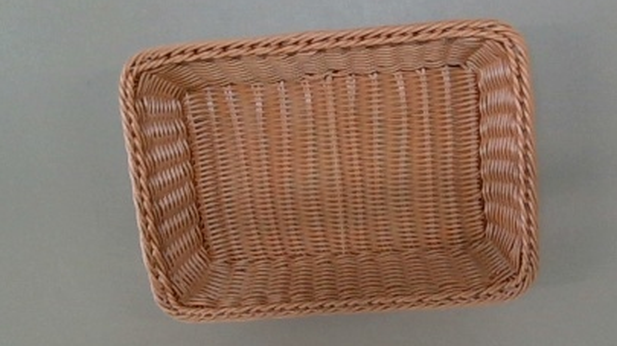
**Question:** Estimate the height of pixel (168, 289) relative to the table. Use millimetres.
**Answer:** It's 54 millimeters up.

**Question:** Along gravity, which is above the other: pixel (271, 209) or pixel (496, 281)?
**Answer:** It's pixel (496, 281).

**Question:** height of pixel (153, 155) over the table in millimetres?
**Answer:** It's 42 millimeters up.

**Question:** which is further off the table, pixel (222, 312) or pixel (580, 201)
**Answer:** It's pixel (222, 312).

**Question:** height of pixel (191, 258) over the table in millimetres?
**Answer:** It's 17 millimeters up.

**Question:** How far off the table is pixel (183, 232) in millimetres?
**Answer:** Its height is 20 millimeters.

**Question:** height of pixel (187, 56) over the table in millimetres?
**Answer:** Its height is 54 millimeters.

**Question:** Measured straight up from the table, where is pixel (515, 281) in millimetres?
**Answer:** Its height is 57 millimeters.

